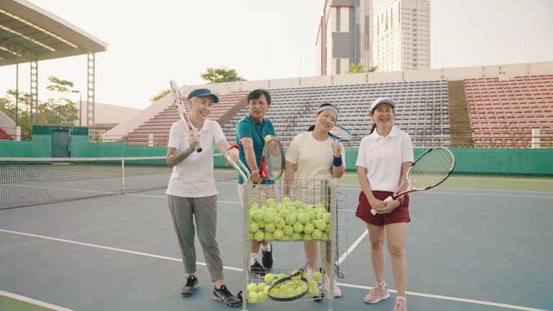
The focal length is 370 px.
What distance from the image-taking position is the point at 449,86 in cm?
2619

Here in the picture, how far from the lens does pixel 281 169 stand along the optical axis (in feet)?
10.7

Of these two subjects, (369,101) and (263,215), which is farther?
(369,101)

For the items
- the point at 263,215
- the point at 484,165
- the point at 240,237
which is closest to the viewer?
the point at 263,215

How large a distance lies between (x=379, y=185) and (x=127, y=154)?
2333cm

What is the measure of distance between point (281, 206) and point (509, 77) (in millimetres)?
28096

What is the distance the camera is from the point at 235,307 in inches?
130

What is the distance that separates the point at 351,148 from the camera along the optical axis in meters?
19.7

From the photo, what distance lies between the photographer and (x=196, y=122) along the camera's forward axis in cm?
350

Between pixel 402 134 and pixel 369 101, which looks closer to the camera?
pixel 402 134

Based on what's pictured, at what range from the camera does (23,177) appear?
1421 cm

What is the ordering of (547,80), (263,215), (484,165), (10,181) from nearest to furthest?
(263,215) < (10,181) < (484,165) < (547,80)

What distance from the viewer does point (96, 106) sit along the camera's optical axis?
61938 mm

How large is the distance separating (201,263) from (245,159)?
1.52 m

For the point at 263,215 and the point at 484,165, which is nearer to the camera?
the point at 263,215

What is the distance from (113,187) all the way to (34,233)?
6.15 metres

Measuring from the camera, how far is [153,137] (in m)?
27.8

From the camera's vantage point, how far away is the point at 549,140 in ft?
55.3

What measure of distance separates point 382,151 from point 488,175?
16.1m

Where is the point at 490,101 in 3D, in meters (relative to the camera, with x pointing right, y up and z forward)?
(13.36, 3.39, 23.06)

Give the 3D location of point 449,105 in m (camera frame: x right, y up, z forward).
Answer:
(11.09, 3.20, 23.67)

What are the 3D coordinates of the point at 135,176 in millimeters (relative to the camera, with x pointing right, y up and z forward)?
(-6036, -875, 15773)

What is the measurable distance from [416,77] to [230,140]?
1514 cm
